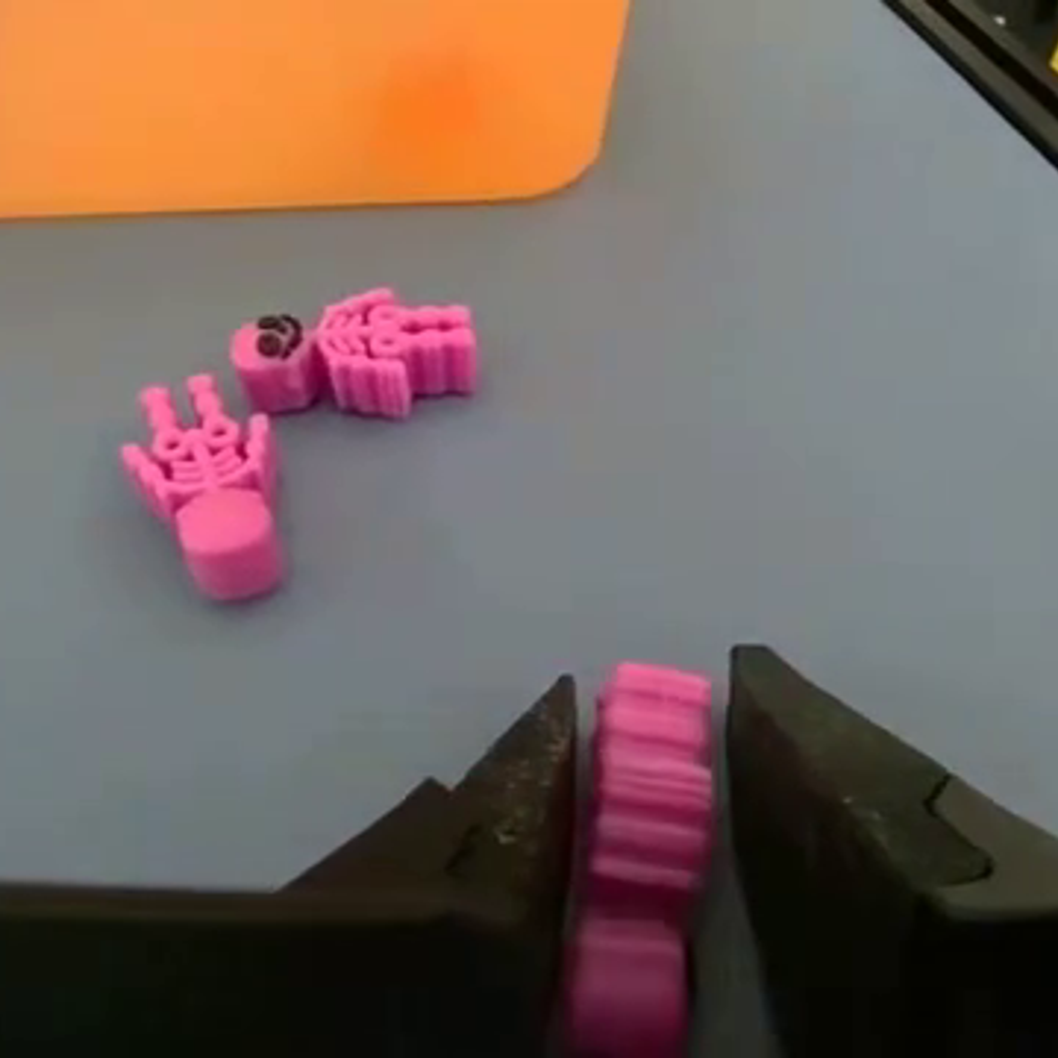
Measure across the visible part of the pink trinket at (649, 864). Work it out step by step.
True span: about 1.2 cm
Edge pixels: (585, 857), (707, 871)
Span in the image = sqrt((707 - 585)^2 + (871 - 857)^2) = 123 px
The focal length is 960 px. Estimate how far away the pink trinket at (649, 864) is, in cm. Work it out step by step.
Depth = focal length * true span / span in the image = 960 * 1.2 / 123 = 9.4 cm
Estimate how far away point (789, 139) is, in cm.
18.6
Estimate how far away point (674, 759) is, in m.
0.093
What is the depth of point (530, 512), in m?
0.128
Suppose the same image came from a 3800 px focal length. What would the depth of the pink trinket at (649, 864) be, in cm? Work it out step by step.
Depth = focal length * true span / span in the image = 3800 * 1.2 / 123 = 37.1 cm
